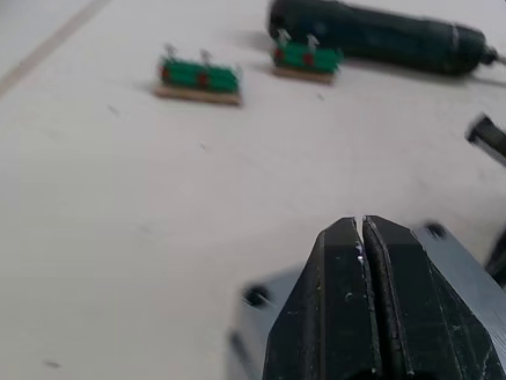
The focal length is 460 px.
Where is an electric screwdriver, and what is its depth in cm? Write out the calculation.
Pixel: (420, 44)
Endpoints: (401, 65), (410, 18)
Size in the image = √((410 − 401)² + (65 − 18)²) = 48 px
Real size ≈ 3.5 cm
Distance = focal length × real size / size in the image = 460 × 3.5 / 48 = 33.5 cm
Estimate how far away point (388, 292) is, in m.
0.068
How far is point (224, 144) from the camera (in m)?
0.245
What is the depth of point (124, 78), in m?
0.271
